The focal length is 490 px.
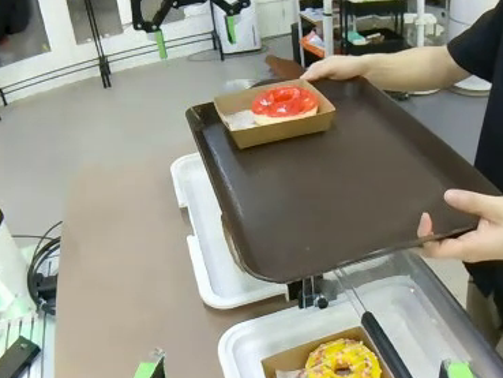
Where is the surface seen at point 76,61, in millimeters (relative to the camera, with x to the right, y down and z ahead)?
(-1575, -1160, 4237)

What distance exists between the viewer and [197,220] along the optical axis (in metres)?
0.892

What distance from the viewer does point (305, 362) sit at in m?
0.607

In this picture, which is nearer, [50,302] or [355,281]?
[355,281]

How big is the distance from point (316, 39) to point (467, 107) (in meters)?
1.132

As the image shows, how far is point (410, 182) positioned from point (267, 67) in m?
3.459

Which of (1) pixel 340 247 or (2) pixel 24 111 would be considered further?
(2) pixel 24 111

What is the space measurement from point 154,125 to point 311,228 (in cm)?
291.1

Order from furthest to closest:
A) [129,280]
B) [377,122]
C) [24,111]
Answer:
[24,111], [129,280], [377,122]

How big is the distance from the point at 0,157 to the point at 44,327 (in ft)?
9.180

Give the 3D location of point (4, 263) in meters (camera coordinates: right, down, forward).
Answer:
(-0.518, 0.145, 0.950)

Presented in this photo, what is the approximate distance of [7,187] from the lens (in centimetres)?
291.7

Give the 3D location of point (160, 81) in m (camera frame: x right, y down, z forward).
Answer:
(-0.743, -0.880, 3.959)

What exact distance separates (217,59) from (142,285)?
361.6 centimetres

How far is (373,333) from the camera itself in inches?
16.49

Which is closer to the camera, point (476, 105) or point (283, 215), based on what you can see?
point (283, 215)

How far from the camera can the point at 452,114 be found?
9.568 ft

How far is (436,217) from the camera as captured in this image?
49.8cm

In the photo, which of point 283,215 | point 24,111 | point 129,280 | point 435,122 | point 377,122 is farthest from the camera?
point 24,111

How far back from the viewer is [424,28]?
9.952 ft

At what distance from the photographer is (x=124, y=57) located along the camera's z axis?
4317 millimetres

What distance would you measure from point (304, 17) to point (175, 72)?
115.5cm

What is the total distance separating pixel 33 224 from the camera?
2.515 m
